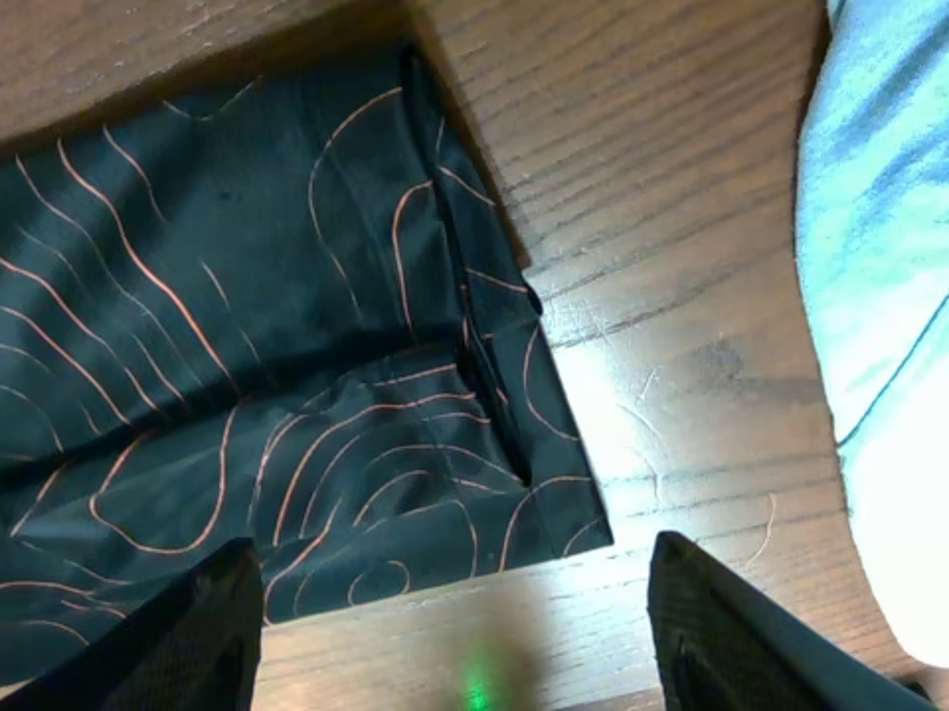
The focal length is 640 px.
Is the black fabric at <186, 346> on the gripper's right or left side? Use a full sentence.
Compared with the jaws, the black fabric at <186, 346> is off to the left.

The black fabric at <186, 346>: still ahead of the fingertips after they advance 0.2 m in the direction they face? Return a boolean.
false

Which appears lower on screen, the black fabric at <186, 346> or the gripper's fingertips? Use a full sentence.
The gripper's fingertips are lower in the image.

